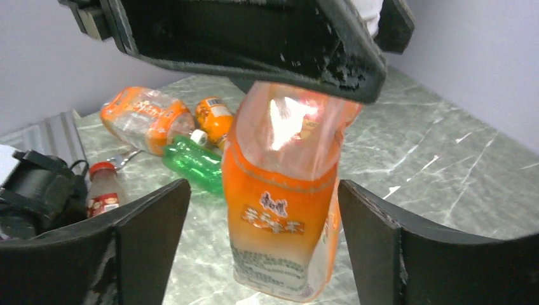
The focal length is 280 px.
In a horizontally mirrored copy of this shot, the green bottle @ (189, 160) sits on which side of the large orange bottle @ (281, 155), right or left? right
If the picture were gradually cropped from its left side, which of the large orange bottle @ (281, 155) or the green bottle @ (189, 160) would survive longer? the large orange bottle
